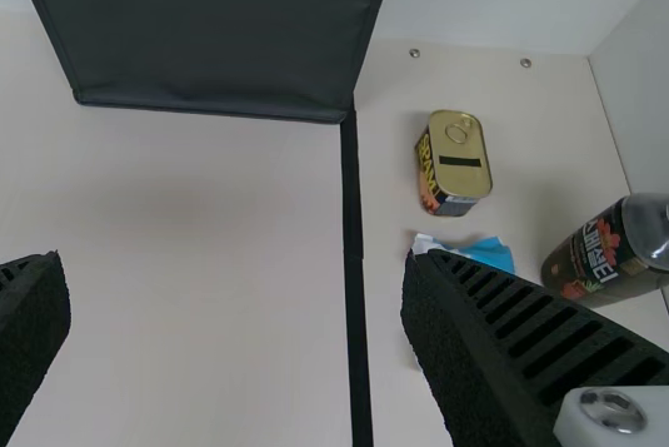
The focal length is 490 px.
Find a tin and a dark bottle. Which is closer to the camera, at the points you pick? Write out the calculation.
Tin: at (453, 163), depth ≈ 47.0 cm
Dark bottle: at (608, 249), depth ≈ 38.7 cm
Compare the depths: 38.7 < 47.0
Answer: dark bottle
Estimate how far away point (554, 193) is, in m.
0.519
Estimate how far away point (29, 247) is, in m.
0.455
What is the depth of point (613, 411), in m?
0.061
